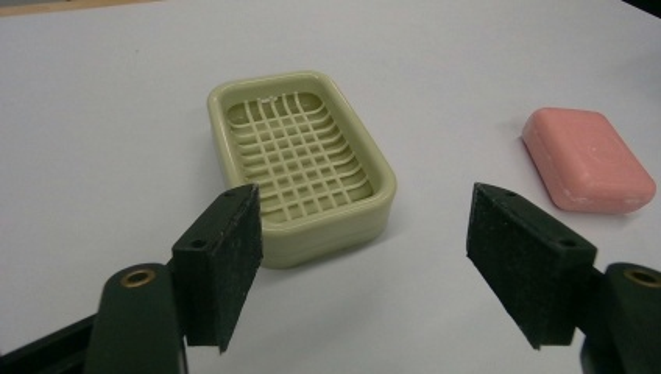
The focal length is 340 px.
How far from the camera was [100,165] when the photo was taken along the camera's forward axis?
0.689 feet

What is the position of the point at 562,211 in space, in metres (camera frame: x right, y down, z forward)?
(0.150, 0.015, 0.218)

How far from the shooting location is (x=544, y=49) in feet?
1.152

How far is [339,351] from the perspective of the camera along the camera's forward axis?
15.6cm

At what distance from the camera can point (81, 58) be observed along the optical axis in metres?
0.275

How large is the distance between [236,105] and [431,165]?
0.139 m

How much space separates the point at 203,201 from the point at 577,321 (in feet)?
0.600

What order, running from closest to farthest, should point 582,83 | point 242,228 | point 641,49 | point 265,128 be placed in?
1. point 242,228
2. point 265,128
3. point 582,83
4. point 641,49

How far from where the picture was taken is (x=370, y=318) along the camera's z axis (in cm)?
16.6

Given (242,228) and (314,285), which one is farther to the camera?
(314,285)

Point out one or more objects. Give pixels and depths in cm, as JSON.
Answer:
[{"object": "lattice floor", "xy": [301, 159], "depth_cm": 20.5}, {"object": "pale lilac table cover", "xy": [117, 117], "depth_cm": 23.7}]

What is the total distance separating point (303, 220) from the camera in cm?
16.3

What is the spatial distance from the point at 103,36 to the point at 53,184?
0.170 meters

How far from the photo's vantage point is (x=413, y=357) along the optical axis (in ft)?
0.515

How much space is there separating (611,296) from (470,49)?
13.07 inches

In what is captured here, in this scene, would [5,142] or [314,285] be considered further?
[5,142]

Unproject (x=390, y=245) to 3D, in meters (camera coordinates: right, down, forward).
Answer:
(0.034, 0.033, 0.193)

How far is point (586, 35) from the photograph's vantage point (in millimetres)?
379
